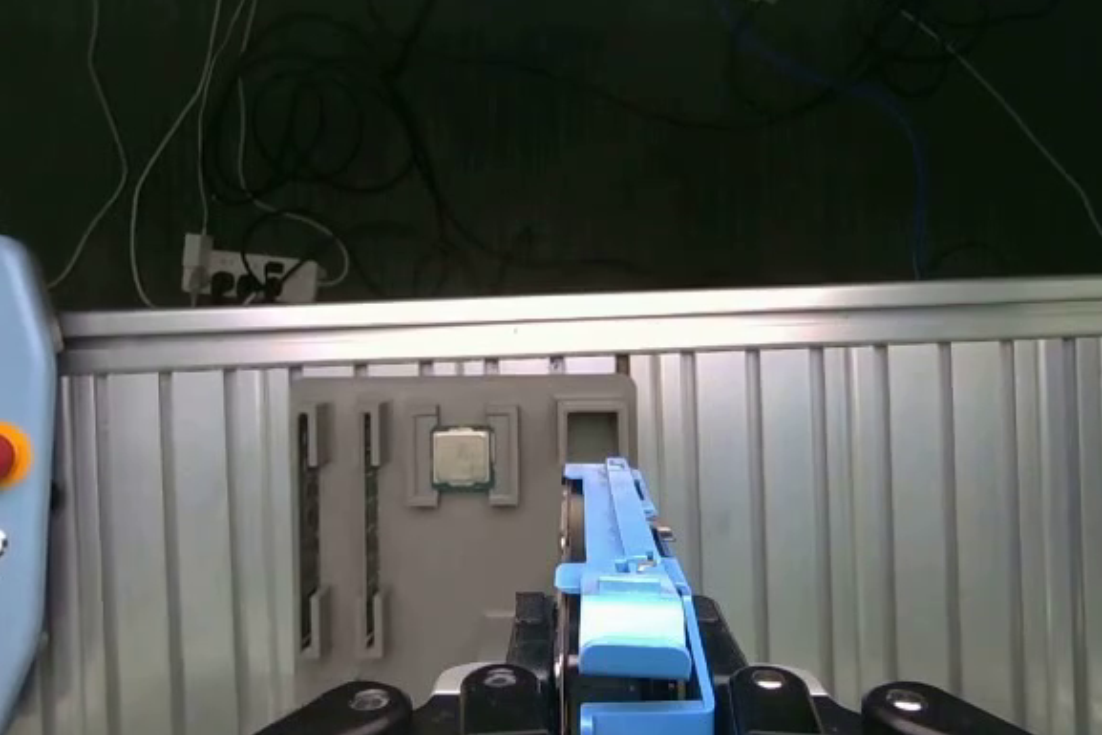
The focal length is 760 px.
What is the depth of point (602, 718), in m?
0.113
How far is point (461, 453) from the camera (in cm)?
43.6
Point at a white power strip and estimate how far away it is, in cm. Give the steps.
Pixel: (205, 260)
Edge pixels: (184, 262), (316, 286)
Size in the image = √((316 - 184)² + (286 - 262)²) = 134 px
True size ≈ 22.3 cm
Distance = focal length × true size / size in the image = 760 × 22.3 / 134 = 126.5 cm
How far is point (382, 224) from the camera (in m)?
1.278
